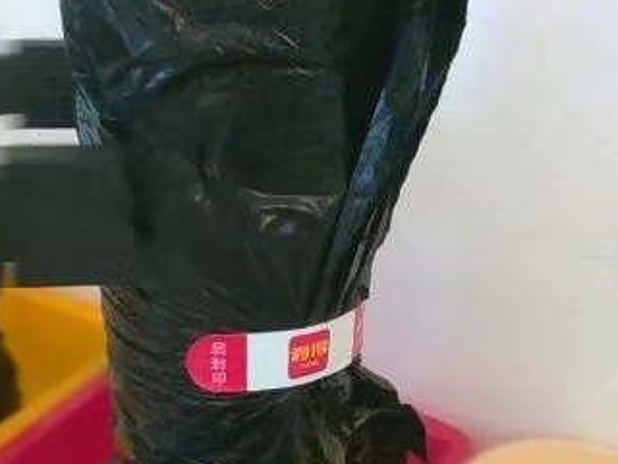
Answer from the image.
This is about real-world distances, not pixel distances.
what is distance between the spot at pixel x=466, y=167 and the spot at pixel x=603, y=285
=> about 71 millimetres
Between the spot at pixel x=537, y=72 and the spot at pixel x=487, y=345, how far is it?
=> about 118 millimetres
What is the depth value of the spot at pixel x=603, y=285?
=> about 320 millimetres
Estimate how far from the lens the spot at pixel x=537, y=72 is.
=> about 304 millimetres
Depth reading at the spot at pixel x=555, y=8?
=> about 295 millimetres
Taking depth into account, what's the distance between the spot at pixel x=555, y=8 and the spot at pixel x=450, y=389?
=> about 169 millimetres
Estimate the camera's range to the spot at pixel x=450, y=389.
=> about 365 millimetres
